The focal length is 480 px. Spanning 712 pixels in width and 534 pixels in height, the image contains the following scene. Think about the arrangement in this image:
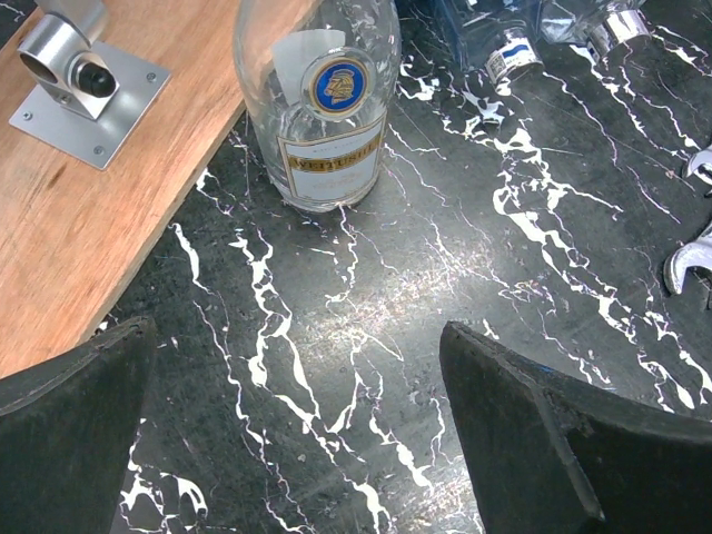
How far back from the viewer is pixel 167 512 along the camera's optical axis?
0.296 meters

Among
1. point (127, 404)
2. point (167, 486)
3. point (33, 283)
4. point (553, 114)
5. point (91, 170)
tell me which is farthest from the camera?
point (553, 114)

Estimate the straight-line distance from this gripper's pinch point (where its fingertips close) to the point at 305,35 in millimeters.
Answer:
142

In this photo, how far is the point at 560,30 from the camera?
0.374 m

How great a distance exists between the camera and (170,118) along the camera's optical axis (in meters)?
0.368

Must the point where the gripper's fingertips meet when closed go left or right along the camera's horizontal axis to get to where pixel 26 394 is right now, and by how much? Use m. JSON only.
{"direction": "left", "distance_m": 0.040}

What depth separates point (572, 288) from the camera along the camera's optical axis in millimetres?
350

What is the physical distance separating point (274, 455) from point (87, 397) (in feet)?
0.762

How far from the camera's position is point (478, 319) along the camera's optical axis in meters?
0.341

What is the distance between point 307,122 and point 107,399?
178 mm

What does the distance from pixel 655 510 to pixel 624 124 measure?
15.46 inches

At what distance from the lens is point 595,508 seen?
0.248ft

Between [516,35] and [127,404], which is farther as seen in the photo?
[516,35]

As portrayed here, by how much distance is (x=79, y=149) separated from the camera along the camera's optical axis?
1.163ft

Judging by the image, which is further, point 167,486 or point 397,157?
point 397,157

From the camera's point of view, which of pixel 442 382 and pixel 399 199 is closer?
pixel 442 382

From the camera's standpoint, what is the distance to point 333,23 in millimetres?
216

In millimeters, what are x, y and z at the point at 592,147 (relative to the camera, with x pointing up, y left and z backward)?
(91, -178, -384)

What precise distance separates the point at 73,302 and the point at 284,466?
0.186m

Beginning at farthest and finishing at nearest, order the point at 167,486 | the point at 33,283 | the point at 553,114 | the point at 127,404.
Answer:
the point at 553,114 > the point at 33,283 > the point at 167,486 > the point at 127,404

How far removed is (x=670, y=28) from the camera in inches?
16.51

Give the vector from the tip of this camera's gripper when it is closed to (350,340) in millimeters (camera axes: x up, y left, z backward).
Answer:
(-32, -15, -185)

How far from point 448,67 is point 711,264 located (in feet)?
0.774

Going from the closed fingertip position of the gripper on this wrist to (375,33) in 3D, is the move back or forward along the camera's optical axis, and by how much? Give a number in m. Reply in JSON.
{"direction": "forward", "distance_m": 0.082}

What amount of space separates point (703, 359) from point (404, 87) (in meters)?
0.286

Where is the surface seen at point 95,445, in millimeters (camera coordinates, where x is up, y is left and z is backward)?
(-40, 58, -101)

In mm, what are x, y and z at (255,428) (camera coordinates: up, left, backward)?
(-108, 67, -314)
